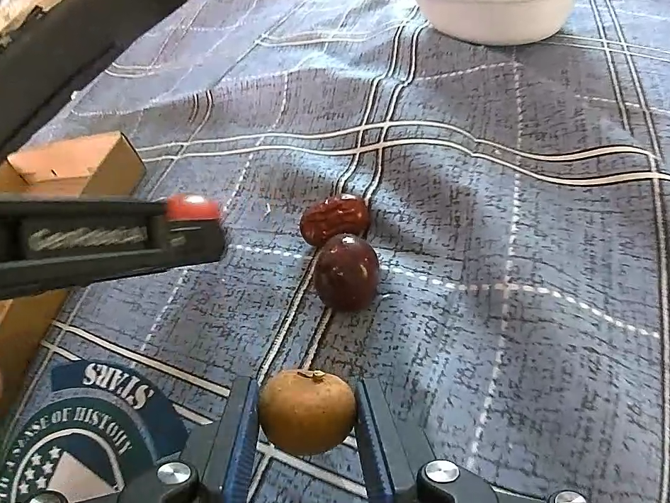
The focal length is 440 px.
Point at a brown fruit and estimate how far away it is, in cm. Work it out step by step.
Pixel: (305, 405)
Edges: (307, 370), (307, 455)
Size in pixels = 455 - 370 = 85 px
True size ~ 2.3 cm
Depth = focal length * true size / size in pixels = 440 * 2.3 / 85 = 11.9 cm
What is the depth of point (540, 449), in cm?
11.4
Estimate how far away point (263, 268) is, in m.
0.202
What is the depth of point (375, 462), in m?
0.085
